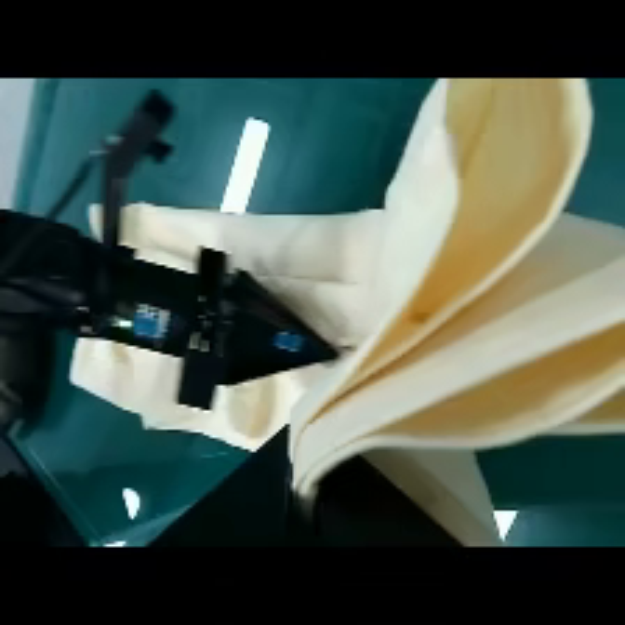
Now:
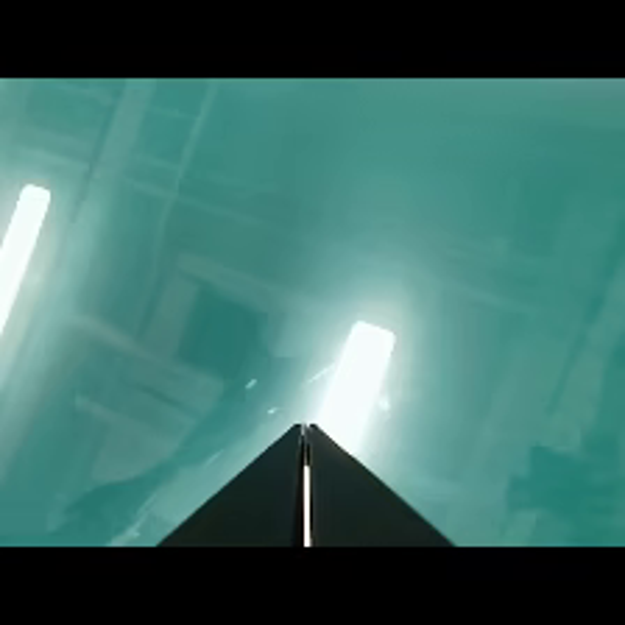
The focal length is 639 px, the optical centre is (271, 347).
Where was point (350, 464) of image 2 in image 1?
on the gripper
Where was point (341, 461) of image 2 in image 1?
on the gripper
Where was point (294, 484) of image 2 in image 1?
on the gripper
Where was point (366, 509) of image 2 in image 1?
on the gripper
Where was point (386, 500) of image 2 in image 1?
on the gripper
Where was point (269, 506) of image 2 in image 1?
on the gripper
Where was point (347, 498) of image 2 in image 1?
on the gripper
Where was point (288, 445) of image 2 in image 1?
on the gripper
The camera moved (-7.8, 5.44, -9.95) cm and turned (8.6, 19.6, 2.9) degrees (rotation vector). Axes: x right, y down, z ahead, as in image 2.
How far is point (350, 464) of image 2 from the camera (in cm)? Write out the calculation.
Same point in image 1: it moves with the camera, so can't triangulate
Estimated depth ≈ 13.8 cm
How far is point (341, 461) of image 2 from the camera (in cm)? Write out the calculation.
Same point in image 1: it moves with the camera, so can't triangulate
Estimated depth ≈ 13.9 cm
